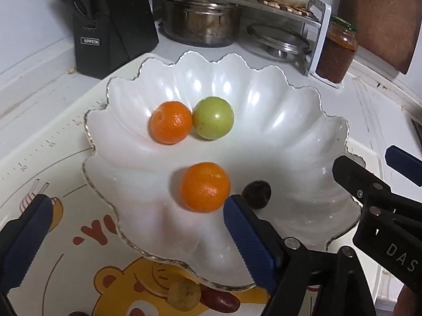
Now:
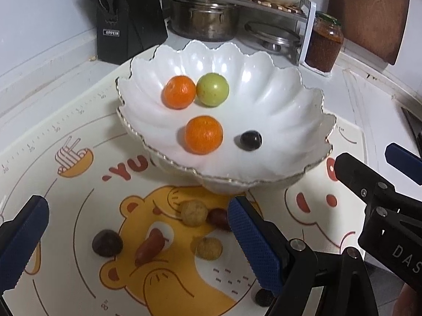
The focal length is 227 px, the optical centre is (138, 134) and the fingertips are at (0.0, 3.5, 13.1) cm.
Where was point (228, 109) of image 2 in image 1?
[232, 141]
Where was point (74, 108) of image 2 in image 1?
[44, 140]
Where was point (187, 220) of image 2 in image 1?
[175, 306]
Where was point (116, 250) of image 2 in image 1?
out of view
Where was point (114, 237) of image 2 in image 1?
out of view
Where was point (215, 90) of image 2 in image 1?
[217, 122]
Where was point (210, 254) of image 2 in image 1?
out of view
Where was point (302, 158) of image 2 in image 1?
[322, 216]
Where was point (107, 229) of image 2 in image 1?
[79, 312]
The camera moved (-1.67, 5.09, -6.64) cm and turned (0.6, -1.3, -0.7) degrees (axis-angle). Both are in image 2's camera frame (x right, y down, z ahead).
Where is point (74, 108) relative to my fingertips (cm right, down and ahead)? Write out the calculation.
Match in image 1: (44, 140)
Lens distortion: small
Corrected for the turn = (44, 140) rotated by (-0.6, 1.3, 0.7) degrees = (50, 141)
Disparity in y = 141 - 108 = 33 px
Pixels from centre = 141 - 134 = 7 px
Depth = (focal length · move down - pixels from centre · move ahead) / disparity = (227 · 5.09 - 7 · (-6.64)) / 33 = (1155.43 - (-46.48)) / 33 = 1201.91 / 33 = 36.4 cm
Right of the camera ≈ -10.4 cm
Down from the camera ≈ -4.2 cm
From the fingertips = (right, down, depth) - fingertips = (-10.4, -4.2, 36.4) - (0.0, 3.5, 13.1) = (-10.4, -7.7, 23.3) cm
If I closed now, would that point be between the fingertips? no
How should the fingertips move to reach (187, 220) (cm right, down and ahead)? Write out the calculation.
Match in image 1: (175, 306)
Lens distortion: too large to triangulate
Depth by eye ≈ 19.8 cm
Right of the camera ≈ 4.6 cm
Down from the camera ≈ 8.1 cm
From the fingertips = (right, down, depth) - fingertips = (4.6, 8.1, 19.8) - (0.0, 3.5, 13.1) = (4.6, 4.6, 6.7) cm
If I closed now, would that point be between the fingertips? no
